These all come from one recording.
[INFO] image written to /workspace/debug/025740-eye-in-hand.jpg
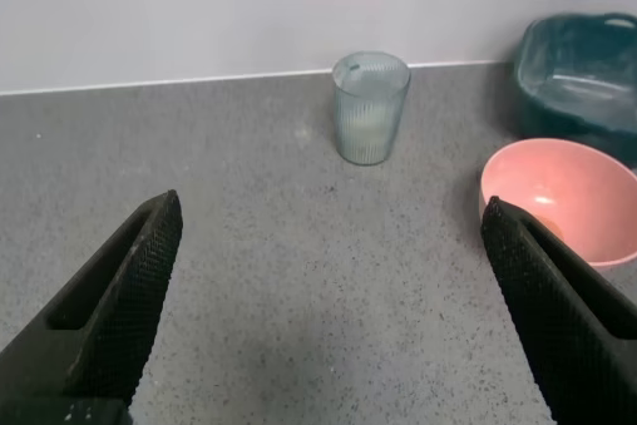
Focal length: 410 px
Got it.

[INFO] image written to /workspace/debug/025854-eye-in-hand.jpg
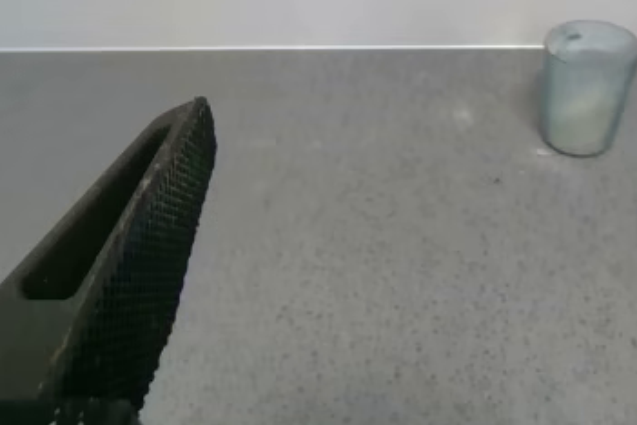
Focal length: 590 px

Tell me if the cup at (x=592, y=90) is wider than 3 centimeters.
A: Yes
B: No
A
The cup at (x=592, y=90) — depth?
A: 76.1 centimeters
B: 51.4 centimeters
B
